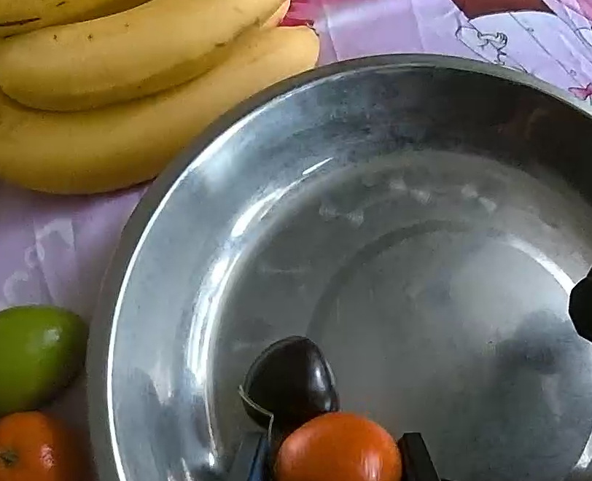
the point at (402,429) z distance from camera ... 0.13 metres.
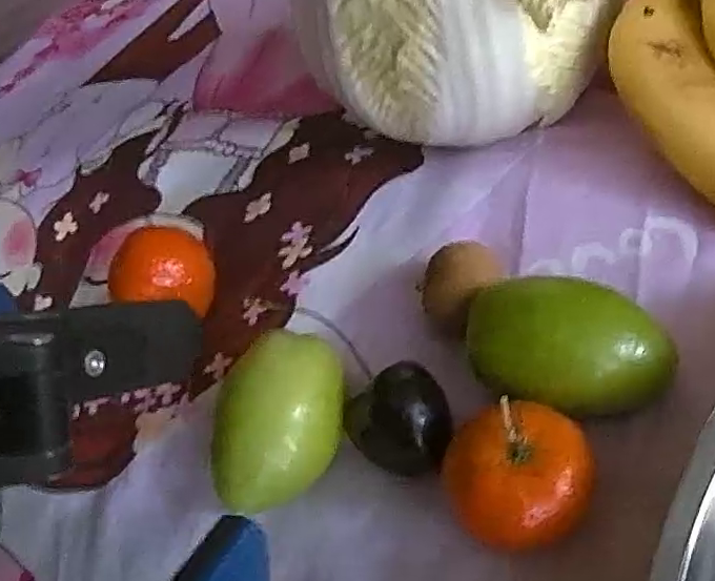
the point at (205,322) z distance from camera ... 0.24 metres.
